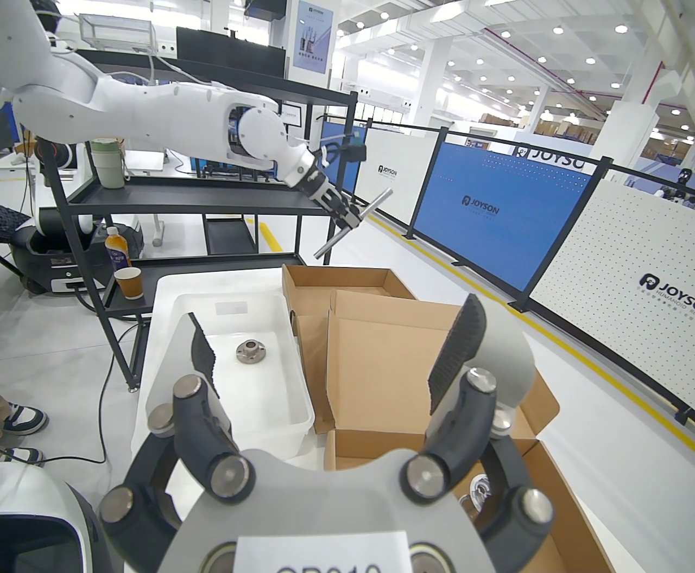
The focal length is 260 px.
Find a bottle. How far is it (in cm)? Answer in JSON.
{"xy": [117, 245], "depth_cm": 101.0}
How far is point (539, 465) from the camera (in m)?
0.333
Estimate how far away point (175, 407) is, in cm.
7.3
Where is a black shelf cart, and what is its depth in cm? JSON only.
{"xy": [163, 199], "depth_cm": 80.3}
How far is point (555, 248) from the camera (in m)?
1.756
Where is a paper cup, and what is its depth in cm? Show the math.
Pixel: (128, 277)
Edge pixels: (126, 267), (130, 299)
Size in pixels = √((130 - 126)² + (299 - 267)²) = 32 px
Physical size ≈ 12.7 cm
Distance = focal length × physical size / size in pixels = 260 × 12.7 / 32 = 103.2 cm
